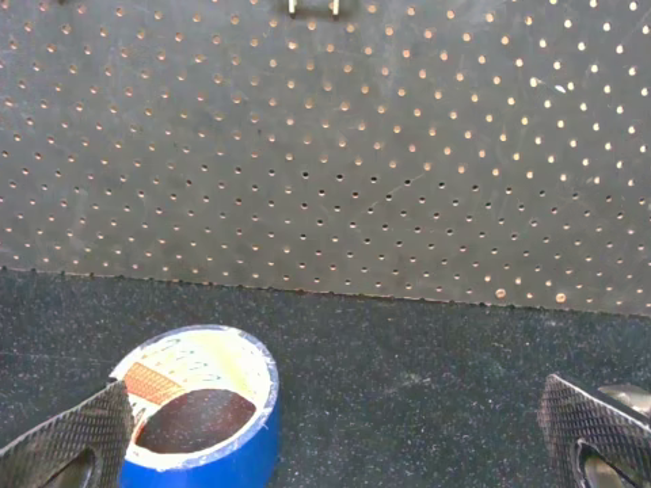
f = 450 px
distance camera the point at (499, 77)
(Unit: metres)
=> 0.298m
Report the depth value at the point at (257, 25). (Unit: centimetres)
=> 29.6cm
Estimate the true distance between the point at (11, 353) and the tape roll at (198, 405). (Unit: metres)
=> 0.144m
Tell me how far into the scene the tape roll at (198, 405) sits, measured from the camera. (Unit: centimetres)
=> 27.6cm
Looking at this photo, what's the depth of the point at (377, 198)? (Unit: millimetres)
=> 341mm
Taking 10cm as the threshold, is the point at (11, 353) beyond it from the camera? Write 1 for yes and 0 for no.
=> 1
